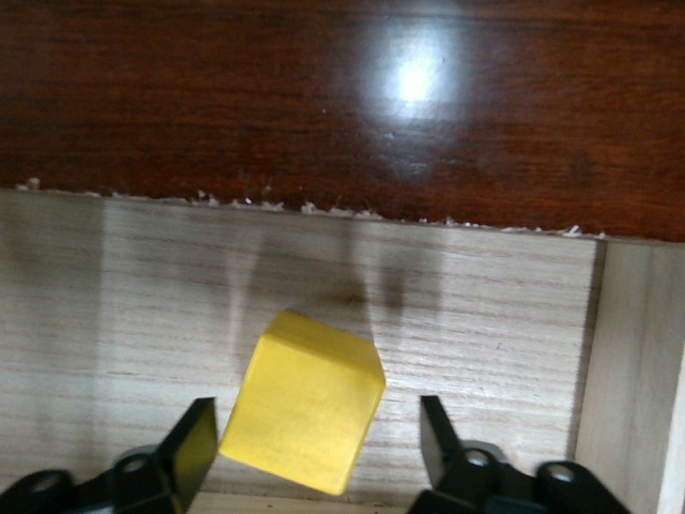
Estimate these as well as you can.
What is the distance between the camera and the spot at pixel (473, 146)? I need it in metres. Digits only.

0.107

Distance of the spot at pixel (439, 73) from the lens? I need it in metres. Digits only.

0.107

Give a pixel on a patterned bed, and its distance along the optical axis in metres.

Not in this picture

At which pixel can you see the drawer floor, and how far away, in metres?

(482, 311), 0.200m

Where along the depth axis is the block, counting from the camera? I need it in metres. Digits only.

0.152

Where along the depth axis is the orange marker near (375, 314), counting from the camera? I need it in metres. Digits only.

Orange marker not found

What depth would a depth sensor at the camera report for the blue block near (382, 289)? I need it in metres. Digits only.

No blue block in this image

